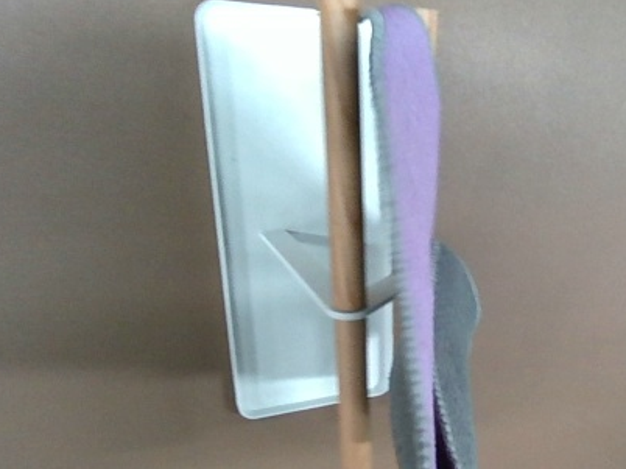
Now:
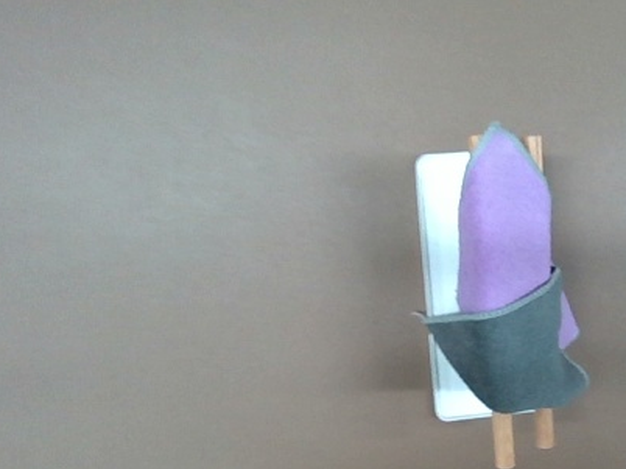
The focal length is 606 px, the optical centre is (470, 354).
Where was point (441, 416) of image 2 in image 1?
[245, 412]
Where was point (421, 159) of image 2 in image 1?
[204, 7]
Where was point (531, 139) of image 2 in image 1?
[424, 14]
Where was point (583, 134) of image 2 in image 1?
[465, 4]
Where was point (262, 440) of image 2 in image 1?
out of view
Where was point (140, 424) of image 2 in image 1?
out of view
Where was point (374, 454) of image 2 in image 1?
out of view
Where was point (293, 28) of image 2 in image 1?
out of view
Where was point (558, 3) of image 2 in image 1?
out of view
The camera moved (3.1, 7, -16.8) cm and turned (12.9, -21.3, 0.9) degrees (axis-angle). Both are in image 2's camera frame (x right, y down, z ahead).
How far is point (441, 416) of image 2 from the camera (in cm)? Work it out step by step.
Same point in image 1: (245, 412)
Lens distortion: small
Without the rotation = (245, 412) rotated by (-12.9, 21.3, -0.9) degrees = (478, 550)
Shift in y = 550 − 416 = 134 px
Pixels from centre = 550 − 354 = 196 px
Depth = (focal length × move down − pixels from centre × move ahead) ÷ shift = (606 × 7 − 196 × (-16.8)) ÷ 134 = (4242 − (-3292.8)) ÷ 134 = 7534.8 ÷ 134 = 56.2 cm
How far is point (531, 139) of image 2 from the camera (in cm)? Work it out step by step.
Same point in image 1: (424, 14)
Lens distortion: small
Without the rotation = (424, 14) rotated by (-12.9, 21.3, -0.9) degrees = (645, 166)
Shift in x = 645 − 531 = 114 px
Pixels from centre = 645 − 470 = 175 px
Depth = (focal length × move right − pixels from centre × move ahead) ÷ shift = (606 × 3.1 − 175 × (-16.8)) ÷ 114 = (1878.6 − (-2940)) ÷ 114 = 4818.6 ÷ 114 = 42.3 cm
